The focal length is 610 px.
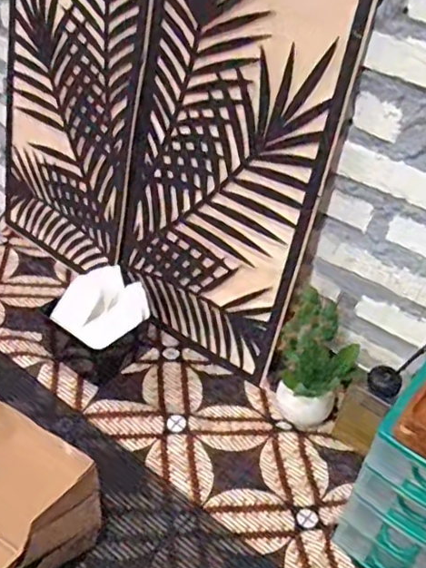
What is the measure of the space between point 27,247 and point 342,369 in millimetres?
641

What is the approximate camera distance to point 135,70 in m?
0.893

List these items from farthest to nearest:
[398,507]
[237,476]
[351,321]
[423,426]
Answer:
[351,321] → [237,476] → [398,507] → [423,426]

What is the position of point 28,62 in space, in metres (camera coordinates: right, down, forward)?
(-0.316, -0.381, 1.049)

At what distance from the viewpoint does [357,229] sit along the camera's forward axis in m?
0.812

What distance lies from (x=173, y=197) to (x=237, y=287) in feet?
0.551

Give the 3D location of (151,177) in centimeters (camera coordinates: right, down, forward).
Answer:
(-9.5, -16.4, 93.9)

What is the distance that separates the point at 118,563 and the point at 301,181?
500mm

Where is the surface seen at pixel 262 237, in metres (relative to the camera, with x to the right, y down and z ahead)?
(0.069, -0.066, 0.864)

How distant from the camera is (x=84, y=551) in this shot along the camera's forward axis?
2.231 feet

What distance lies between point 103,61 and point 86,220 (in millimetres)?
269

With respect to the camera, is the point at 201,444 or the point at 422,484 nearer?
the point at 422,484

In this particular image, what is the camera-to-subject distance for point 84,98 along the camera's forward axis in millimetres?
955

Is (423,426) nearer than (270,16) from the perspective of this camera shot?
Yes

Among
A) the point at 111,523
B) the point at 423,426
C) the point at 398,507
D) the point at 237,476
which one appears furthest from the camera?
the point at 237,476

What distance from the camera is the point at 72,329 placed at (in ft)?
2.966

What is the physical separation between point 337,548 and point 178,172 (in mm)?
548

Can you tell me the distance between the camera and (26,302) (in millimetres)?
1042

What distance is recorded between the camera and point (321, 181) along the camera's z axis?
770mm

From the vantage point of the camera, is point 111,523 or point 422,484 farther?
point 111,523

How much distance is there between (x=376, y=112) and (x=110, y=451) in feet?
1.777

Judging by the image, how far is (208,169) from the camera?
0.869m

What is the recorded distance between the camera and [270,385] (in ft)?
3.024
